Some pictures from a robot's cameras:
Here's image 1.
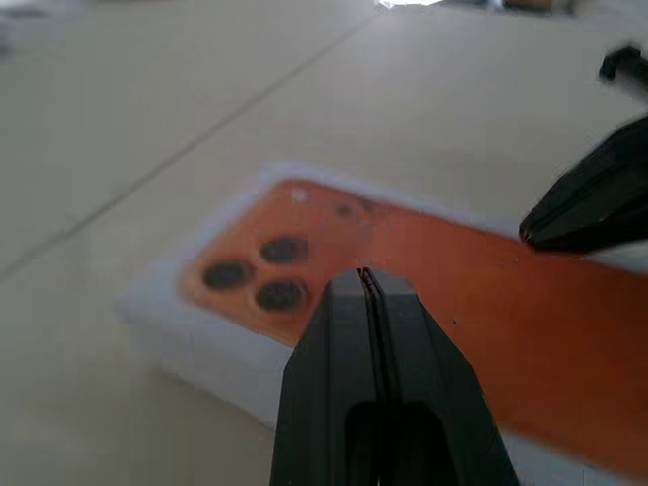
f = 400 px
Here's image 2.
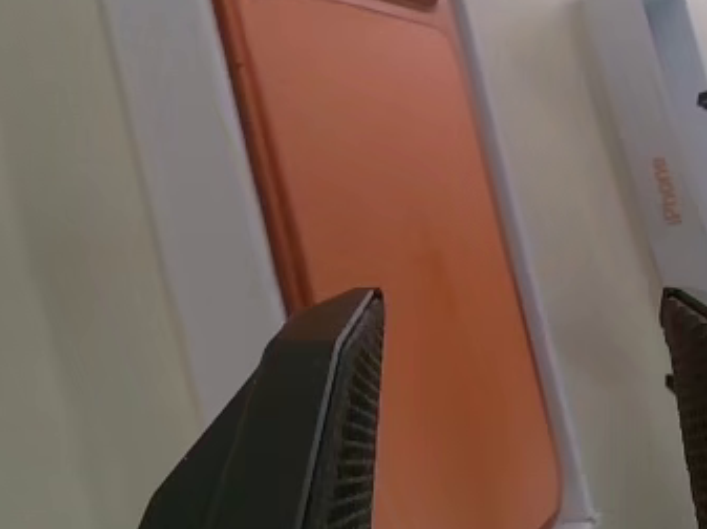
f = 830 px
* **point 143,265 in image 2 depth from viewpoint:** 143mm.
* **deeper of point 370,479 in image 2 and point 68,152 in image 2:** Point 68,152 in image 2.
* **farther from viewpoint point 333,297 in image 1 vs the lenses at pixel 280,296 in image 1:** The lenses at pixel 280,296 in image 1.
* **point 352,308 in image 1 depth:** 73mm.
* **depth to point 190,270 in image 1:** 127mm.
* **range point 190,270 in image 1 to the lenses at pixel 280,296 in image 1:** 32mm.
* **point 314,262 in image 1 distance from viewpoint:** 128mm.
